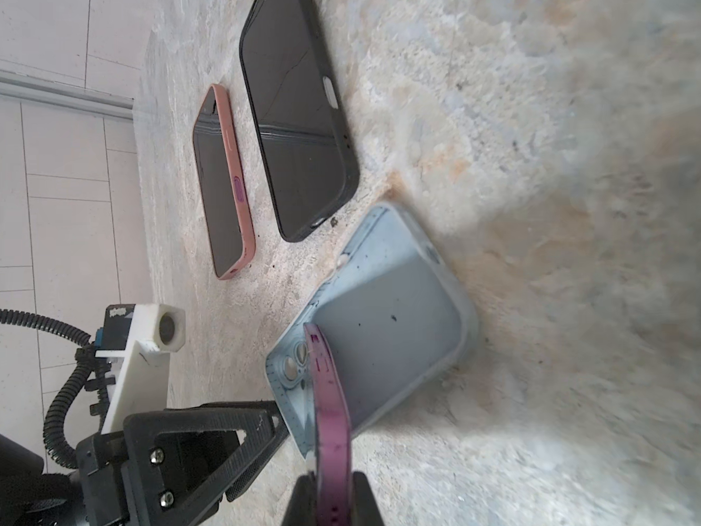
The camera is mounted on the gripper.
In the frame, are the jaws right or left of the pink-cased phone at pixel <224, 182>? right
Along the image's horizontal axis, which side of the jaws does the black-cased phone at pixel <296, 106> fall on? left
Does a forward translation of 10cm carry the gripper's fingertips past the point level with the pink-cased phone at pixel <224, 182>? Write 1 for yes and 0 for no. 0
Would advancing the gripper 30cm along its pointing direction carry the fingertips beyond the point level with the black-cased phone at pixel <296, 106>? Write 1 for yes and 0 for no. 1
